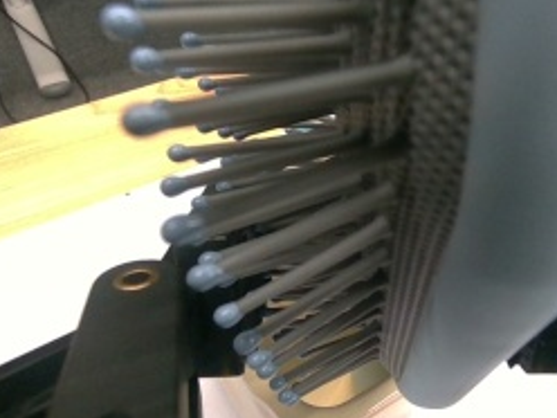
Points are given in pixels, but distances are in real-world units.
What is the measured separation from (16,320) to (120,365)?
0.210 m

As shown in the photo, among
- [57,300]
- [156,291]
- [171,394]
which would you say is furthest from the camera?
[57,300]

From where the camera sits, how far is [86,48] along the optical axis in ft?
4.463

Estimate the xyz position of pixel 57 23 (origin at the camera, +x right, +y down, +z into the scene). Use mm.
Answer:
(-583, -494, 1411)

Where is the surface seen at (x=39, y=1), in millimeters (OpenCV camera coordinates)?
(-650, -571, 1463)

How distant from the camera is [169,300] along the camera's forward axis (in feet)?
0.254

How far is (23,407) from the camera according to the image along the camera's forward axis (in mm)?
73

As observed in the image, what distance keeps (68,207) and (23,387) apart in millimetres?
243

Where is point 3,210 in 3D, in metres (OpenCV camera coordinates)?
(-0.154, 0.001, 0.299)

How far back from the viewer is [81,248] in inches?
10.54

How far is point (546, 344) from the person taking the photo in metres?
0.086

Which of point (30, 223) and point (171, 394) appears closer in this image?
point (171, 394)

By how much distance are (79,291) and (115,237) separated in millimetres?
33

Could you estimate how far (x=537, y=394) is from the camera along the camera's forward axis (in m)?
0.225

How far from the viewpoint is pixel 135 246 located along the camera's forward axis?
0.882ft

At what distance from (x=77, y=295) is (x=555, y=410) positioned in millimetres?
244

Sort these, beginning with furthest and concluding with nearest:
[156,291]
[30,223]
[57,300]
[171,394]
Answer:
[30,223] → [57,300] → [156,291] → [171,394]

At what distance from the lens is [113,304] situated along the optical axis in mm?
78

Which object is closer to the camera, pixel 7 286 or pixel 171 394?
pixel 171 394

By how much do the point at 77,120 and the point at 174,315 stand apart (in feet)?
0.991

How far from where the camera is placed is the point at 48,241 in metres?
0.269

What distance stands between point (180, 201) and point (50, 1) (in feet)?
4.705
